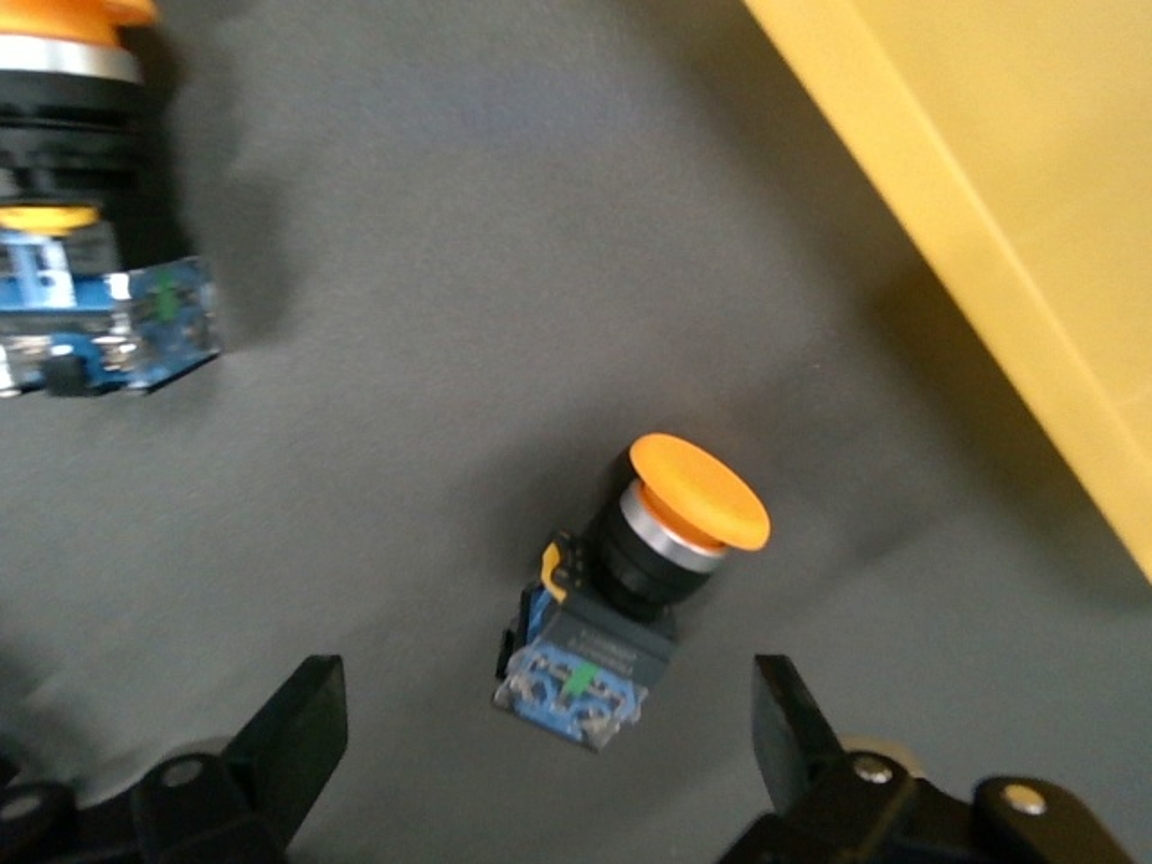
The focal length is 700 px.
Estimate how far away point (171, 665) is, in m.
0.197
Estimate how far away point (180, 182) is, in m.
0.156
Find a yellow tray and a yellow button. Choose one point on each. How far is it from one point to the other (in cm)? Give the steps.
Yellow tray: pixel (994, 117), depth ~ 15.9 cm
Yellow button: pixel (693, 494), depth ~ 16.3 cm
Offset across the image ~ 11.1 cm
Depth offset = 16.3 - 15.9 = 0.4 cm
Distance = sqrt(offset across the image**2 + depth offset**2) = sqrt(11.1**2 + 0.4**2) = 11.1 cm
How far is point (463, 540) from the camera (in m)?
0.190
